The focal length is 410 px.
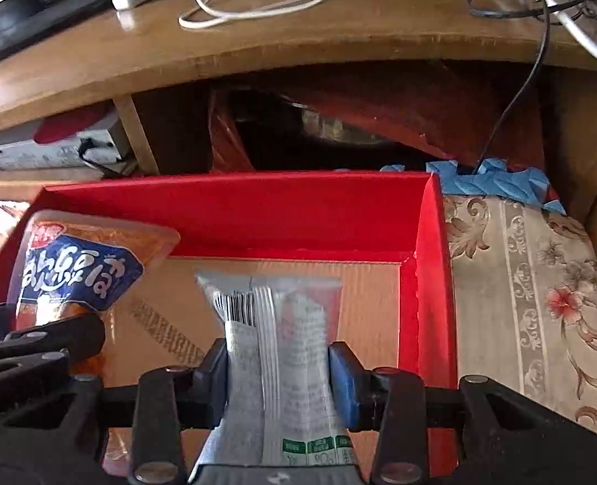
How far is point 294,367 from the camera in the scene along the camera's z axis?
0.122 m

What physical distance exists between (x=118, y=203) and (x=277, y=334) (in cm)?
19.4

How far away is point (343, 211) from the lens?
0.249m

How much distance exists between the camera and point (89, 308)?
0.512 ft

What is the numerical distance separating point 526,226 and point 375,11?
0.588 feet

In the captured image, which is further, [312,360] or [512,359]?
[512,359]

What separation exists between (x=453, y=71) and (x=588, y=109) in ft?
0.464

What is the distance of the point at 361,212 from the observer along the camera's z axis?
0.814 feet

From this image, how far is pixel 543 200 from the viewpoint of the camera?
29.6cm

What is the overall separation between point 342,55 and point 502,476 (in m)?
0.233

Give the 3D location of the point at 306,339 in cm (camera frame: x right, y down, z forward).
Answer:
(0.3, 3.1, 12.9)

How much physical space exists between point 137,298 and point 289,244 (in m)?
0.114

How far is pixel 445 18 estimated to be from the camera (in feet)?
0.760

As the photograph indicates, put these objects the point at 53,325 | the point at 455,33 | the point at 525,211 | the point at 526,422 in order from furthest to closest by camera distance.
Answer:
the point at 525,211 → the point at 455,33 → the point at 53,325 → the point at 526,422

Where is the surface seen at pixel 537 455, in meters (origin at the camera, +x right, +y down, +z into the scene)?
(0.040, 0.035, 0.054)

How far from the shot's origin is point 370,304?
0.250 meters

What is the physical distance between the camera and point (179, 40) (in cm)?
26.4

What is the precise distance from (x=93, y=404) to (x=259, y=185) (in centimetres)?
18.4

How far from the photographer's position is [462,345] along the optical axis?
0.224 meters

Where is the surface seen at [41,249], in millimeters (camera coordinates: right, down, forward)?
(-121, 3, 169)

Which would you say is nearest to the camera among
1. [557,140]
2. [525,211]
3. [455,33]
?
[455,33]

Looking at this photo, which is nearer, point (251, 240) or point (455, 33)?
point (455, 33)
